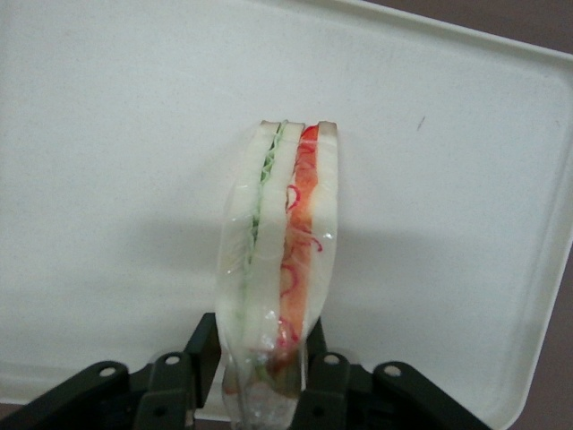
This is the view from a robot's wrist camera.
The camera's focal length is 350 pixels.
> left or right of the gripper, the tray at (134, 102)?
Left for the tray at (134, 102).
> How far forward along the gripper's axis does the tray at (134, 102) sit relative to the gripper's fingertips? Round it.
The tray at (134, 102): 2 in.
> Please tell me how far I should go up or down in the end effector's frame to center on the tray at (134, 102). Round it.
It's 4 in up in the gripper's frame.
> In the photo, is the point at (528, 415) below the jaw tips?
Yes.
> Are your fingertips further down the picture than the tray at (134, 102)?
Yes.
